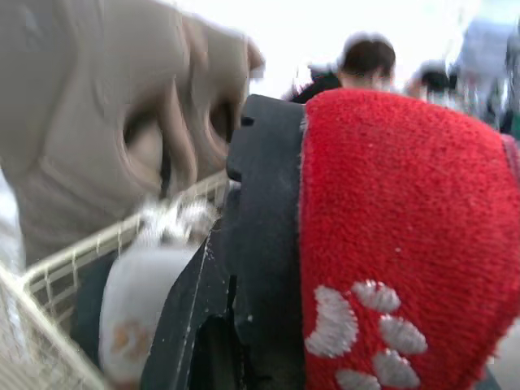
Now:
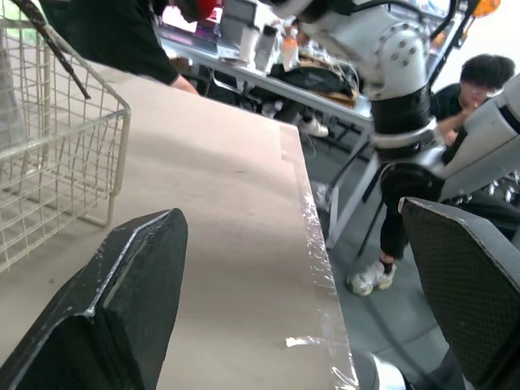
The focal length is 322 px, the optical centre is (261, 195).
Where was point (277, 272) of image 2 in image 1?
out of view
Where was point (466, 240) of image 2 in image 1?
on the gripper
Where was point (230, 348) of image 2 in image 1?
out of view
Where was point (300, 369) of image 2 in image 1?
out of view
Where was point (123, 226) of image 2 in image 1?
on the gripper
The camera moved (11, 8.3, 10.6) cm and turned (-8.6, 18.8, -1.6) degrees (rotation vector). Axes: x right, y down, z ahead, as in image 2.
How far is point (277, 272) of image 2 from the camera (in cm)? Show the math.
Match in image 1: out of view, so can't triangulate
Estimated depth ≈ 28.5 cm
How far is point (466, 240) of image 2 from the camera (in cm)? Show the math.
Match in image 1: it moves with the camera, so can't triangulate
Estimated depth ≈ 7.0 cm
